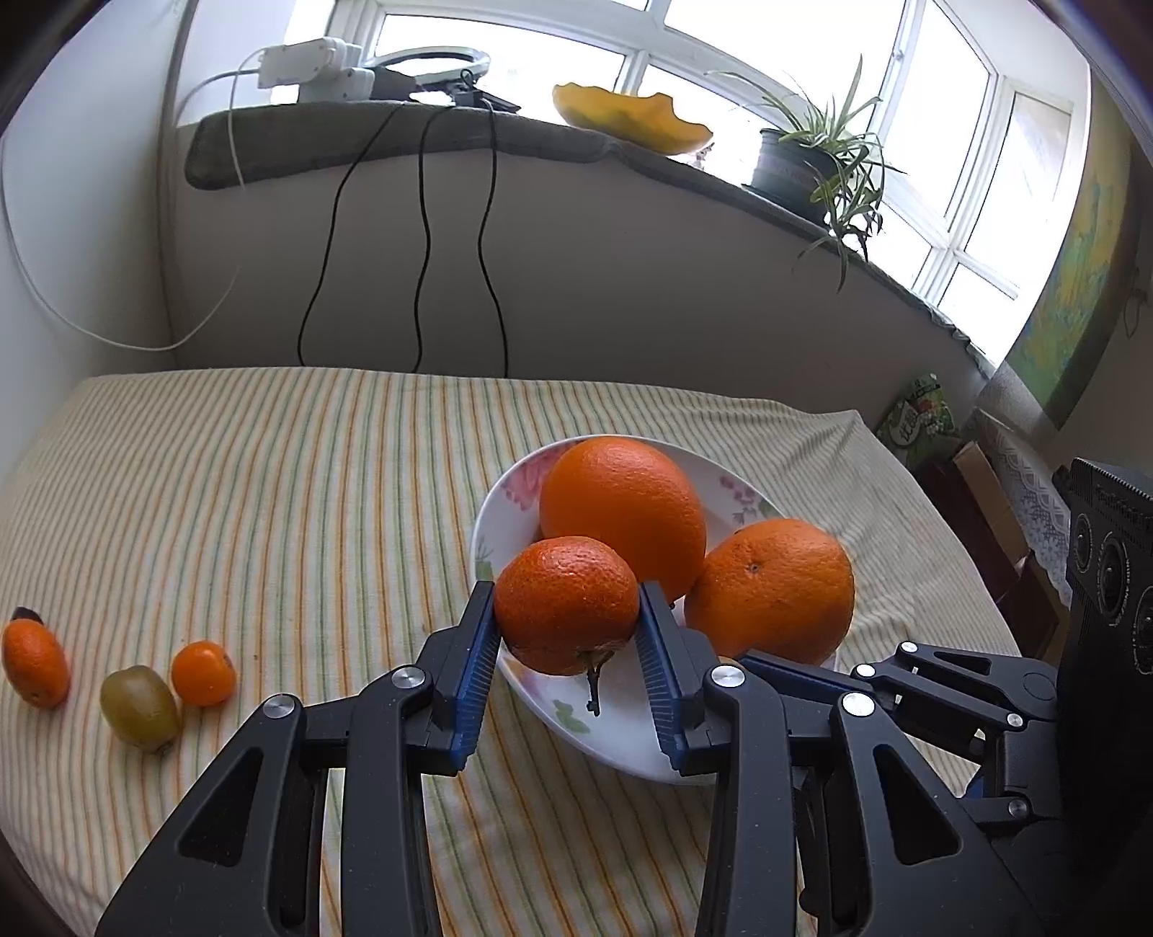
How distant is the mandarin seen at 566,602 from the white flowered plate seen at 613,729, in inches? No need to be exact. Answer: Somewhere around 3 in.
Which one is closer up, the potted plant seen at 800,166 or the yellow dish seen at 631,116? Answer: It looks like the yellow dish is nearer.
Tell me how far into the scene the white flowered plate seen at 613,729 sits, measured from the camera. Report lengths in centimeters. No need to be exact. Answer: Looks like 14 cm.
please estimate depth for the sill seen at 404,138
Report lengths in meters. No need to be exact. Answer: Roughly 0.29 m.
